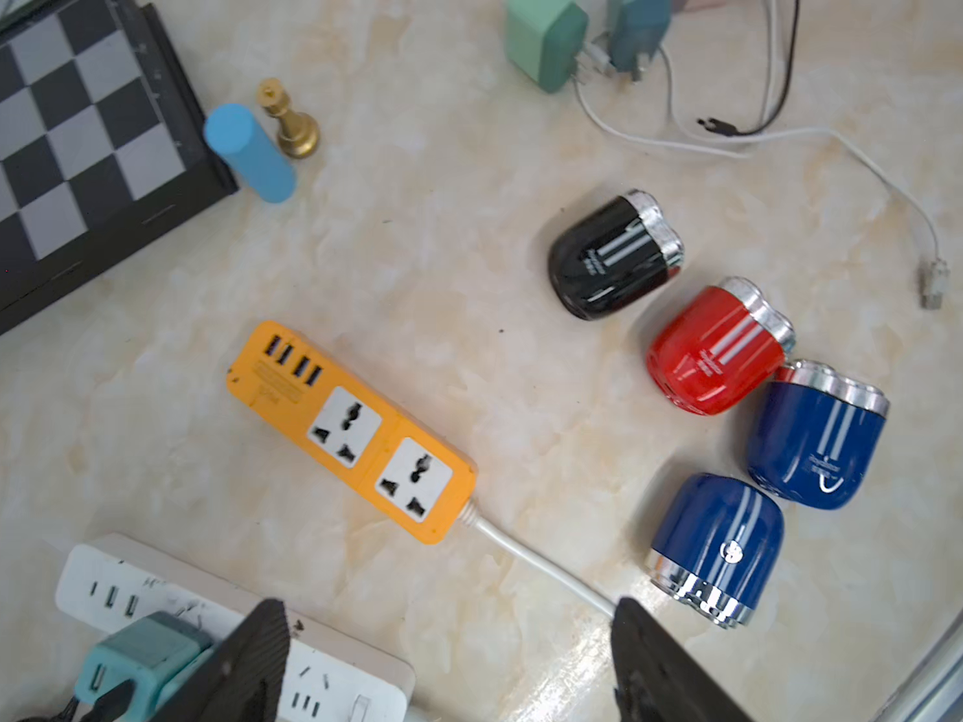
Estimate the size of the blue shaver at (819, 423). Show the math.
True span ~ 6.7 cm
Edge pixels: (791, 500), (838, 373)
Apparent span = sqrt((838 - 791)**2 + (500 - 373)**2) = 135 px
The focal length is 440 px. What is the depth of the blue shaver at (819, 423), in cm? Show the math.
Depth = focal length * true span / apparent span = 440 * 6.7 / 135 = 21.8 cm
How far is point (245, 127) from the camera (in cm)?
24.5
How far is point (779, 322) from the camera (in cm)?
23.6
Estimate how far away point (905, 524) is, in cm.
25.0
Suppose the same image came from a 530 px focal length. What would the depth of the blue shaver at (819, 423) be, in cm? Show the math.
Depth = focal length * true span / apparent span = 530 * 6.7 / 135 = 26.3 cm
